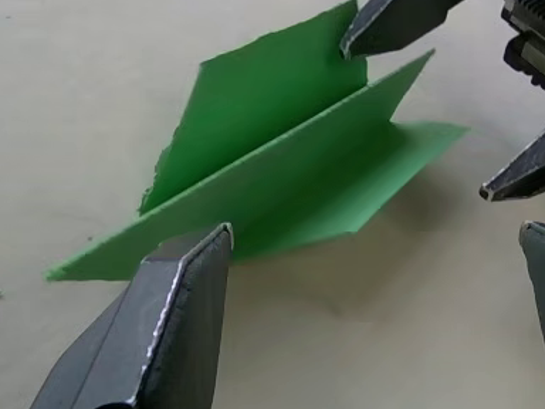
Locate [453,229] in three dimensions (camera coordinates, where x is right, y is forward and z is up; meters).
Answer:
(0.067, 0.200, -0.009)

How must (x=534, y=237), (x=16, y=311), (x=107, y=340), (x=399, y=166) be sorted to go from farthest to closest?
1. (x=399, y=166)
2. (x=16, y=311)
3. (x=534, y=237)
4. (x=107, y=340)

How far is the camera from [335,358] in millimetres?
161

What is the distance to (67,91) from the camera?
192mm

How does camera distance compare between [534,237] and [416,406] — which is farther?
[416,406]

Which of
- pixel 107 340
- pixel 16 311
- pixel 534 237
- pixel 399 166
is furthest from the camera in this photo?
pixel 399 166

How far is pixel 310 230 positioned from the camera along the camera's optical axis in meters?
0.172

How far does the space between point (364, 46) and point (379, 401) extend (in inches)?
4.56

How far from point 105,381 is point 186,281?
17mm

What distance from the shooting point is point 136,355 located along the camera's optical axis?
6.4cm

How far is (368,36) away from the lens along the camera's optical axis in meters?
0.190

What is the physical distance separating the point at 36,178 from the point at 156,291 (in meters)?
0.114

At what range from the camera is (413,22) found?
20.1 cm

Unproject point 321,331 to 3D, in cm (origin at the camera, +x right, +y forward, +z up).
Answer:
(1.5, 16.5, -3.7)

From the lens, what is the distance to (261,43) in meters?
0.161

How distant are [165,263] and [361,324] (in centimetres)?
10.5

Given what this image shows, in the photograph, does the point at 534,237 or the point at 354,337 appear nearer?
the point at 534,237

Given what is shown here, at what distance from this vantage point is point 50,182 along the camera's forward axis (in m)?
0.171

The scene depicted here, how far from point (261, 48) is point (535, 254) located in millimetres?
100

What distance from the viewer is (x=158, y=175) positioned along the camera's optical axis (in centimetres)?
14.7

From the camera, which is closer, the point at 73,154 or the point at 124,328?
the point at 124,328

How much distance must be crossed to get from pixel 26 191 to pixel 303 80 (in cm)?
8.8

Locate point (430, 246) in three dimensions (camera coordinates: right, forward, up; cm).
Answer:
(5.6, 19.4, -1.5)
